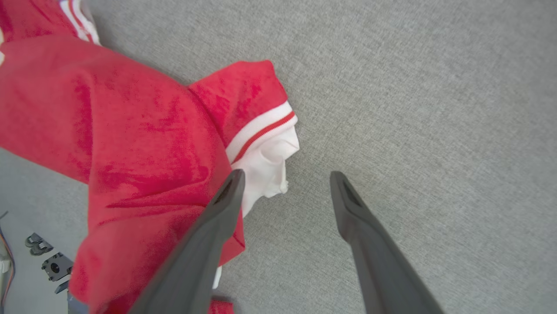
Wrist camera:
Q: the surface at x=165, y=14 or the surface at x=59, y=129 nearer to camera
A: The surface at x=59, y=129.
Q: Check: the surface at x=488, y=181 nearer than 3 inches to camera? Reply YES or NO.
A: NO
Q: So how far is the surface at x=165, y=14 from the surface at x=321, y=145? A rough figure will do.
A: 5 inches
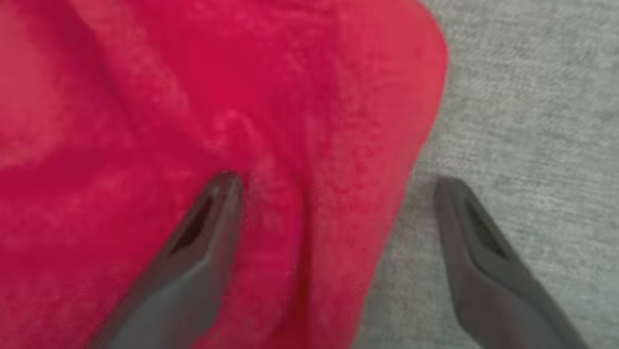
Q: the surface at x=15, y=321 or the surface at x=210, y=219 nearer to camera
A: The surface at x=210, y=219.
Q: Check: the surface at x=439, y=185 nearer than 3 inches to camera? Reply YES or NO.
A: NO
Q: So how far is the surface at x=333, y=195 from the surface at x=210, y=219? A rough figure will do.
A: 1 inch
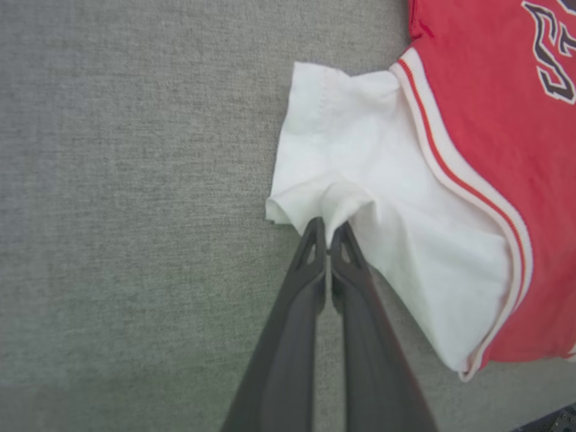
Q: Check: the surface at x=211, y=318 nearer than 9 inches to camera? Reply YES or NO.
A: YES
Q: So how far is the surface at x=254, y=329 from the surface at x=110, y=108? A rough figure will do.
A: 4 inches
